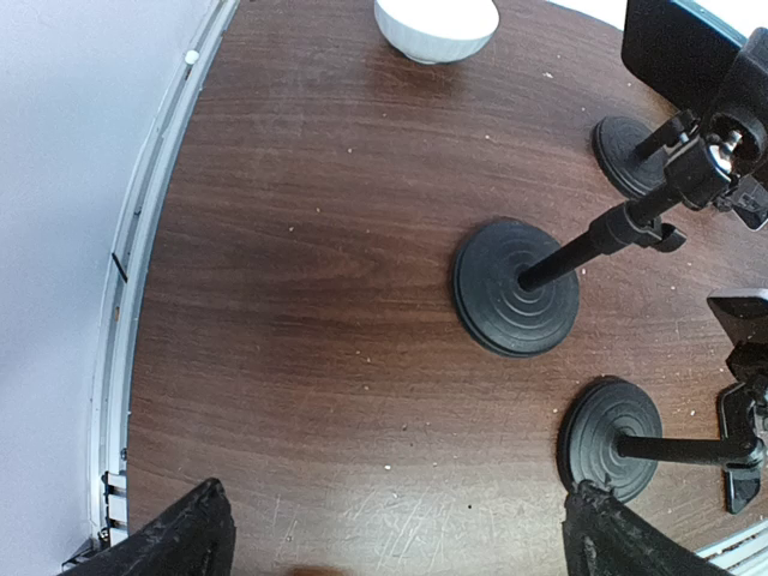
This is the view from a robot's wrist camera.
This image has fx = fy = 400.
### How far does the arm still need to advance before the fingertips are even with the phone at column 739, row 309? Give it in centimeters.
12 cm along the approach axis.

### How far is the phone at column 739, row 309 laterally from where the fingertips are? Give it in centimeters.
22 cm right.

